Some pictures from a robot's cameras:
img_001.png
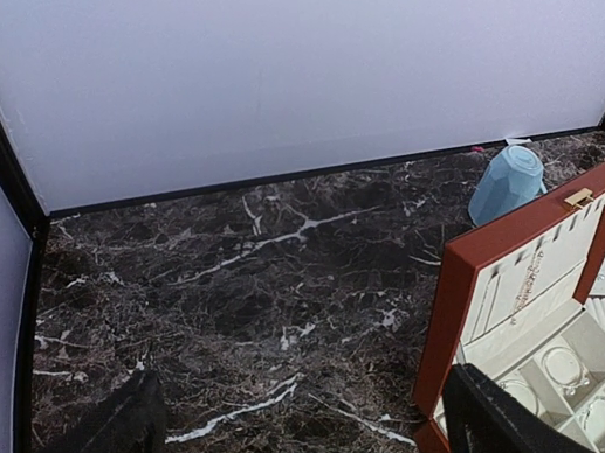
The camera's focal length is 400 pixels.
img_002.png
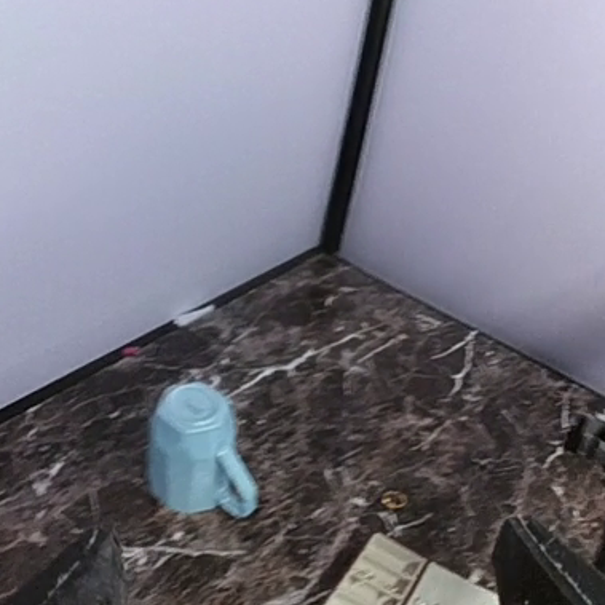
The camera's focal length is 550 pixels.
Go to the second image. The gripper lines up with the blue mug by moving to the left.
